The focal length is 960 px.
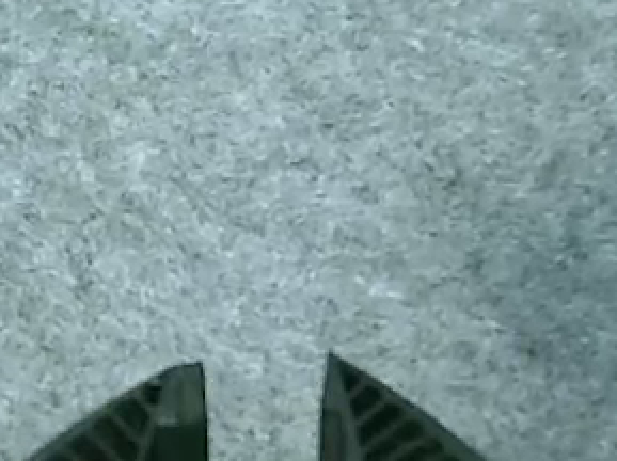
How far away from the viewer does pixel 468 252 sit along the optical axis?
18.0 centimetres

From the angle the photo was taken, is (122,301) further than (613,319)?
Yes

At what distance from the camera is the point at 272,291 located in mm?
190

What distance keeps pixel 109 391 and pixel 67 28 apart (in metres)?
0.08

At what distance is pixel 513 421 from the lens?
0.597 feet

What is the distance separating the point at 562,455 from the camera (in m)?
0.18

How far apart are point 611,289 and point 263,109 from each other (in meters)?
0.07

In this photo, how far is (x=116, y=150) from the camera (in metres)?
0.19

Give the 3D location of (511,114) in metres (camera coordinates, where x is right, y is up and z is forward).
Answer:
(0.036, 0.021, 0.175)

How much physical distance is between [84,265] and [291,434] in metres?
0.06

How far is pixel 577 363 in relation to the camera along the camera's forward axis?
17.8 cm

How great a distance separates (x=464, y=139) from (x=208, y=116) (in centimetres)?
5.0

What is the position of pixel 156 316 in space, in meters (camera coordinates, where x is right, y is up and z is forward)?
(-0.031, -0.018, 0.196)

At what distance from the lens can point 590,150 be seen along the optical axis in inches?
6.81

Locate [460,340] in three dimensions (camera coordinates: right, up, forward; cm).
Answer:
(2.8, -2.1, 18.2)

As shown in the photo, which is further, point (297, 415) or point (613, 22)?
point (297, 415)

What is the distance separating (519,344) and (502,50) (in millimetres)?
54

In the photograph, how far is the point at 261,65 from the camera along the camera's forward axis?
18.4 centimetres

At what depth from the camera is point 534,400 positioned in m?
0.18

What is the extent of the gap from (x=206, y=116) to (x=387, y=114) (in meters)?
0.04
